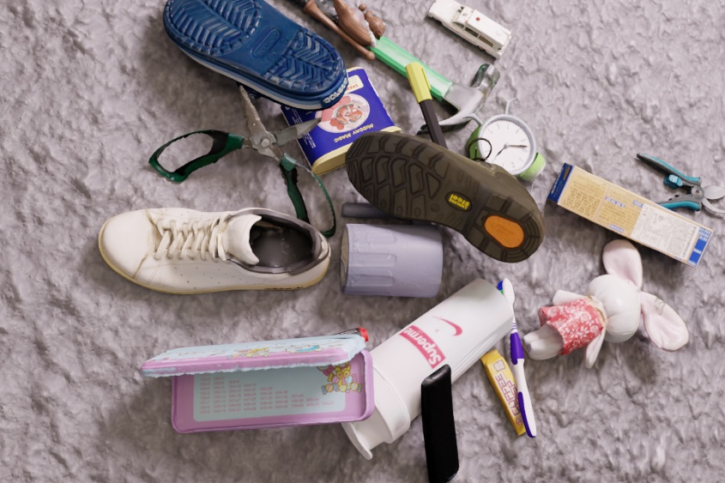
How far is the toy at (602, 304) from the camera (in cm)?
94.7
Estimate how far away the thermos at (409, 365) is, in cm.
86.5
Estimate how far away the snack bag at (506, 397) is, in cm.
91.6
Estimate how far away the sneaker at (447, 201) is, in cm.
90.3
